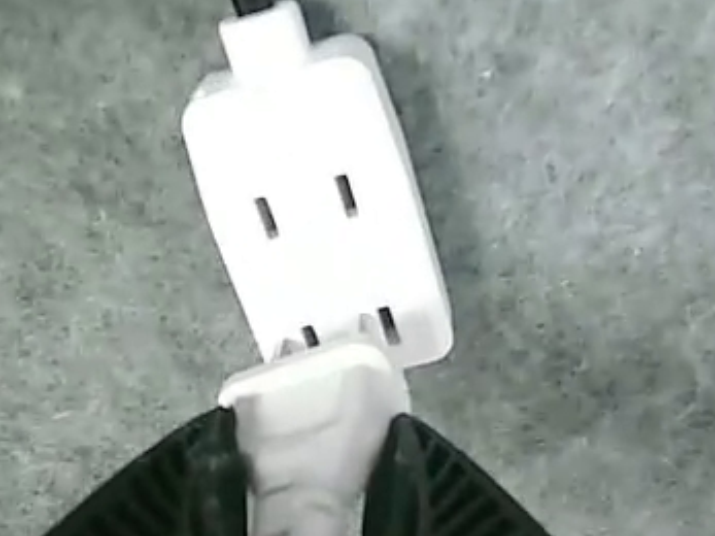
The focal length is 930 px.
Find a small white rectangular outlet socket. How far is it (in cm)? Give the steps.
Pixel: (293, 132)
Opposite edges: (210, 223), (410, 167)
Span in pixels = sqrt((410 - 210)**2 + (223 - 167)**2) = 208 px
Actual span ~ 3.1 cm
Depth = focal length * actual span / span in pixels = 930 * 3.1 / 208 = 13.9 cm
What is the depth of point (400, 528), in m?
0.117
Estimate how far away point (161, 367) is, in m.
0.174
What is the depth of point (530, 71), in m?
0.147
